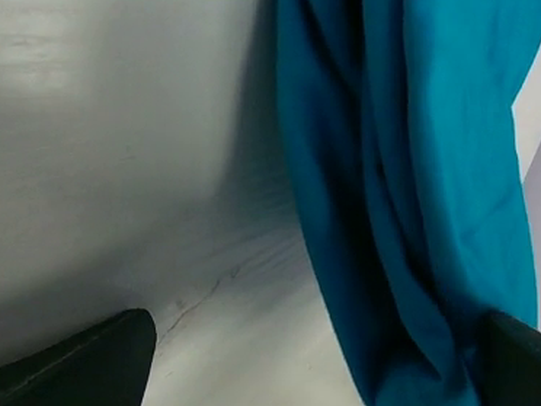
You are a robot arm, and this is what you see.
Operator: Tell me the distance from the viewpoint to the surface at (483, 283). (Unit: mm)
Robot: 136 millimetres.
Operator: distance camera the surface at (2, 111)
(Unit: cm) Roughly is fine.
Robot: 10 centimetres.
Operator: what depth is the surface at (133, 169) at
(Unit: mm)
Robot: 126 millimetres.
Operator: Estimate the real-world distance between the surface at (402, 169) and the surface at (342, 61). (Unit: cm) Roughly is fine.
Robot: 3 centimetres.
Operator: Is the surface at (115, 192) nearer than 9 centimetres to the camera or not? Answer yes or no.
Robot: No.
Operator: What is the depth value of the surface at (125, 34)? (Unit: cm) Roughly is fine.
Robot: 11 centimetres.
